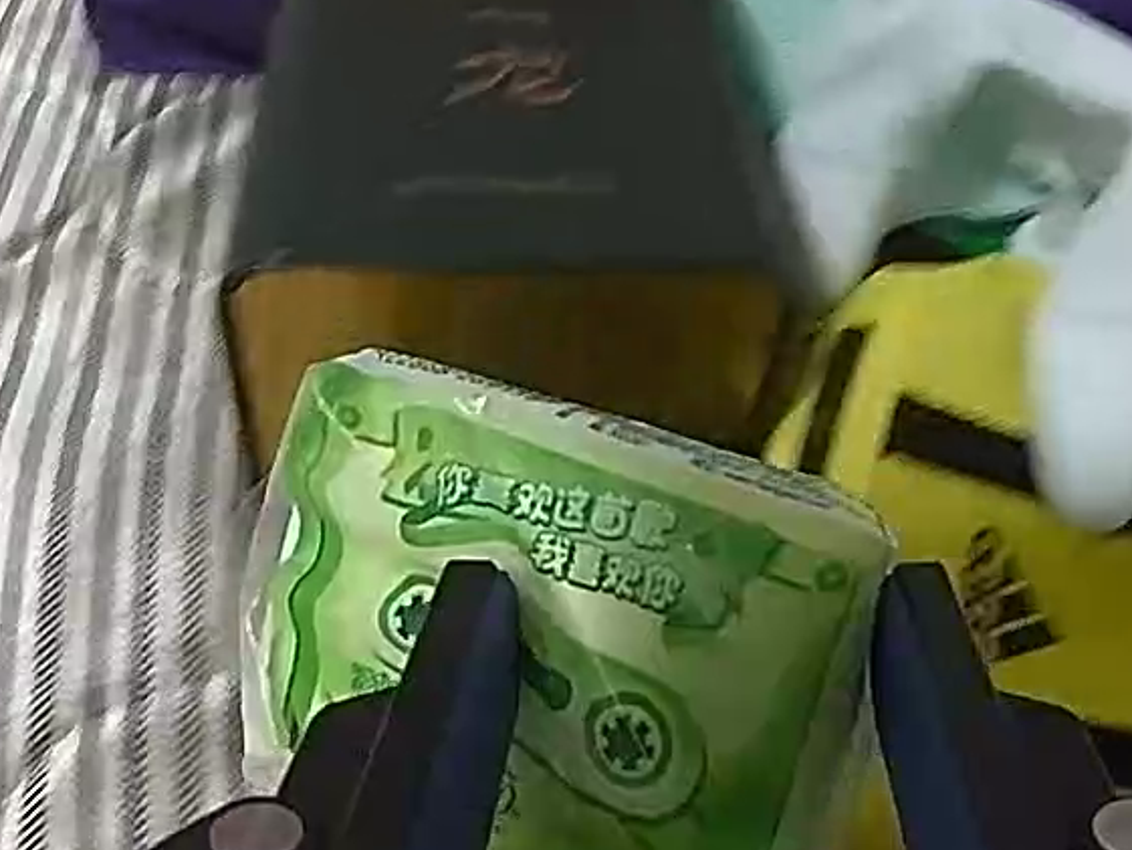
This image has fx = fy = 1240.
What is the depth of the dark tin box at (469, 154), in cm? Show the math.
True size: about 7.7 cm
Endpoints: (245, 167), (767, 138)
Apparent size = sqrt((767 - 245)^2 + (167 - 138)^2) = 523 px
Depth = focal length * true size / apparent size = 1240 * 7.7 / 523 = 18.3 cm
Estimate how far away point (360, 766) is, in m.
0.081
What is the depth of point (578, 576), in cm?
11.2
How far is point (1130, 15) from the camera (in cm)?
30.0
